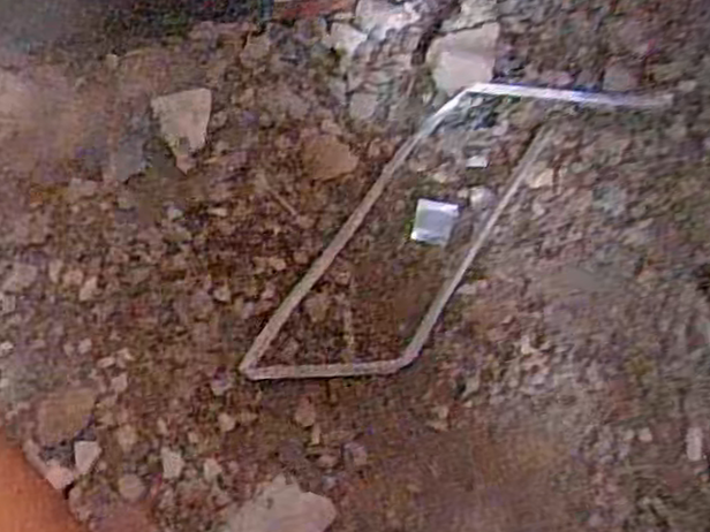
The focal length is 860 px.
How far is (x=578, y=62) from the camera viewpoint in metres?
0.922

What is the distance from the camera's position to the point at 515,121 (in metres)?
0.887

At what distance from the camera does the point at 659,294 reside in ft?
2.625

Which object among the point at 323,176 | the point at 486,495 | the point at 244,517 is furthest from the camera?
the point at 323,176

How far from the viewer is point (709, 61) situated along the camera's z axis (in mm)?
946

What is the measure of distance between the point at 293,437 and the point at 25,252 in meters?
0.305

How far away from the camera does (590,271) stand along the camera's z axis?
81.8 cm

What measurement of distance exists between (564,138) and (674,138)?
0.116 meters

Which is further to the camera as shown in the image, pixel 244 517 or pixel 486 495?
pixel 486 495

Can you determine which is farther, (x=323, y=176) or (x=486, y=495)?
(x=323, y=176)

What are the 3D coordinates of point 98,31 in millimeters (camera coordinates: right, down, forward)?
(-258, -236, 854)

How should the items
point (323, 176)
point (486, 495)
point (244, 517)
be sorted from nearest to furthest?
point (244, 517) < point (486, 495) < point (323, 176)

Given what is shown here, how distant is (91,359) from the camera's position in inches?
29.71

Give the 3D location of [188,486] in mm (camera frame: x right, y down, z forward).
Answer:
(-137, 181, 701)

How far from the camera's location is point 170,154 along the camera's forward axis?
82.1 centimetres

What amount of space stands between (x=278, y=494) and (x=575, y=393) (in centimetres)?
28.1

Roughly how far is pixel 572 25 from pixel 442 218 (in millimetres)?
277

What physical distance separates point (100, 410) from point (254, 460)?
140 millimetres

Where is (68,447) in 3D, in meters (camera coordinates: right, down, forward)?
(-0.242, 0.153, 0.718)

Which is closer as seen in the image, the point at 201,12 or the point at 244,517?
the point at 244,517

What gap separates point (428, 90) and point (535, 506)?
1.420 feet

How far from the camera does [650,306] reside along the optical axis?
0.791m

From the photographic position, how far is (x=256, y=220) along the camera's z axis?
2.716 ft
